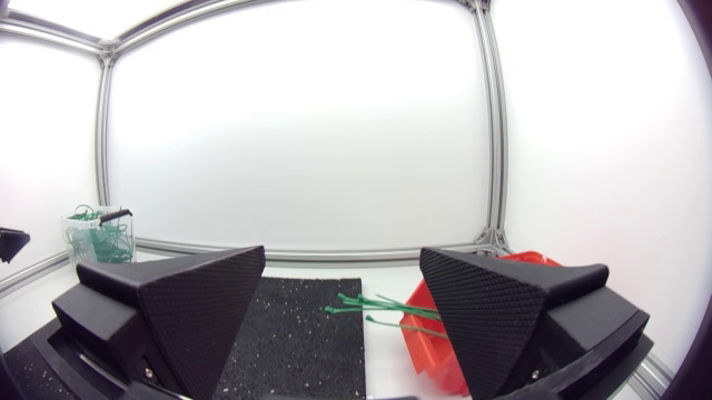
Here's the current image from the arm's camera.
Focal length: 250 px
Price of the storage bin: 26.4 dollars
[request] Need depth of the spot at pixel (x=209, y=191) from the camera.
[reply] approx. 64.9 centimeters
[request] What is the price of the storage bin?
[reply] The storage bin costs 26.4 dollars.
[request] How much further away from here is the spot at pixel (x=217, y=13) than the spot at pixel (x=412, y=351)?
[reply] approx. 32.5 centimeters
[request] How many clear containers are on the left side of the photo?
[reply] Just one
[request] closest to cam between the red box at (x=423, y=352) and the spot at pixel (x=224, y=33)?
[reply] the red box at (x=423, y=352)
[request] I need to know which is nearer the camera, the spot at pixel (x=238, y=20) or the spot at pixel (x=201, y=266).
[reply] the spot at pixel (x=201, y=266)
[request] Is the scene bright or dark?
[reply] Bright
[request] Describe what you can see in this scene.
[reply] Two black ridged gripper fingers reach into a white enclosure with a metal frame. A black speckled mat lies on the floor, with a red bin on the right and thin green ties sticking out over its edge. On the left there is a clear container holding more thin green items.
